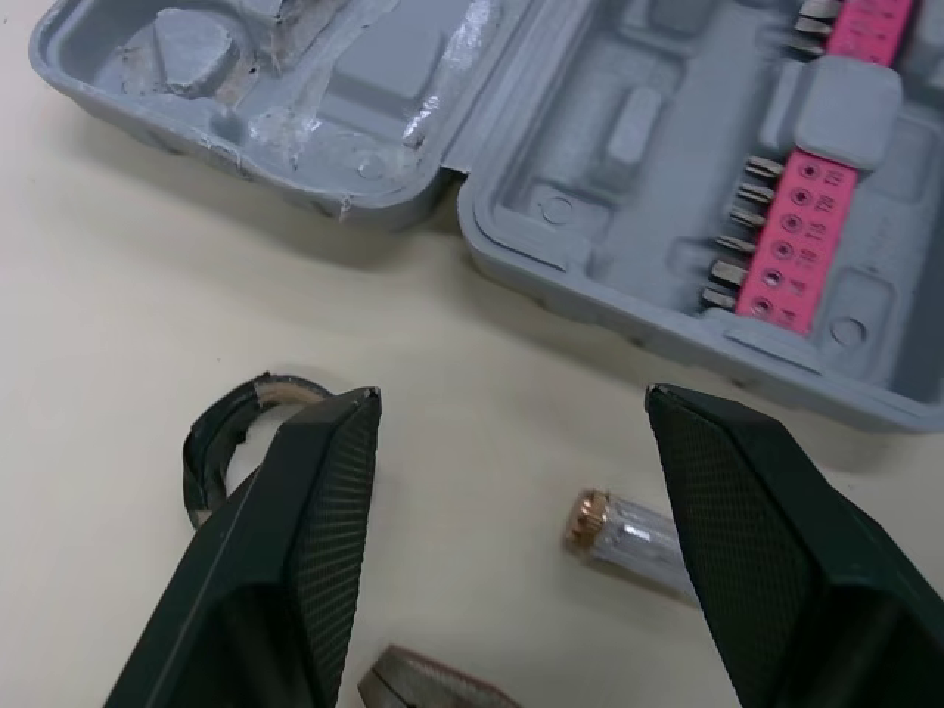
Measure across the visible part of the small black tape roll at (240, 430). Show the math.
Real size ~ 3.6 cm
Edges: (183, 487), (295, 376)
Apparent size = sqrt((295 - 183)**2 + (487 - 376)**2) = 158 px
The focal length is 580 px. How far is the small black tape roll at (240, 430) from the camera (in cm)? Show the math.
Distance from the camera = focal length * real size / apparent size = 580 * 3.6 / 158 = 13.2 cm
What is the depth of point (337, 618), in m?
0.072
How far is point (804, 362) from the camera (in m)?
0.122
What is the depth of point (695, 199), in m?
0.149
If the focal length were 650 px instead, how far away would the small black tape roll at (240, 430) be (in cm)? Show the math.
Distance from the camera = focal length * real size / apparent size = 650 * 3.6 / 158 = 14.8 cm
